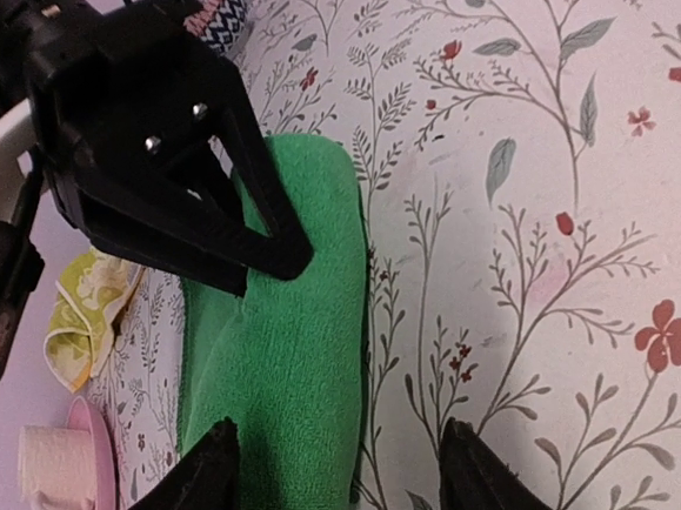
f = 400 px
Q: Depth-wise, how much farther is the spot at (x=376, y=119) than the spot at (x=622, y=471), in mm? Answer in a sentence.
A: The spot at (x=376, y=119) is 114 millimeters farther back.
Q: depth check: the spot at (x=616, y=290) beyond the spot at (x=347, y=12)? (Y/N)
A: N
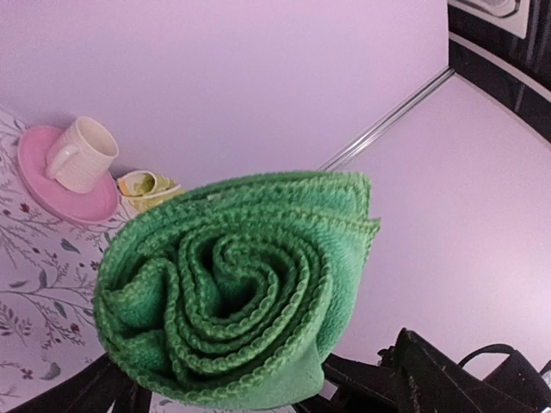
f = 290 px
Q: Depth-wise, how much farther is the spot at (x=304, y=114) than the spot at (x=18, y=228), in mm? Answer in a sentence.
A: The spot at (x=304, y=114) is 430 millimeters farther back.
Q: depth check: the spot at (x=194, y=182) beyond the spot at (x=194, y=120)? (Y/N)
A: Y
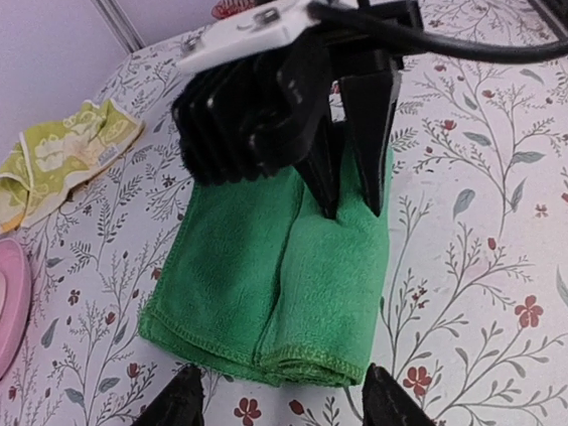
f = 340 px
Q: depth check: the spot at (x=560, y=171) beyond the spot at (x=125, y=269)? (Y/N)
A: N
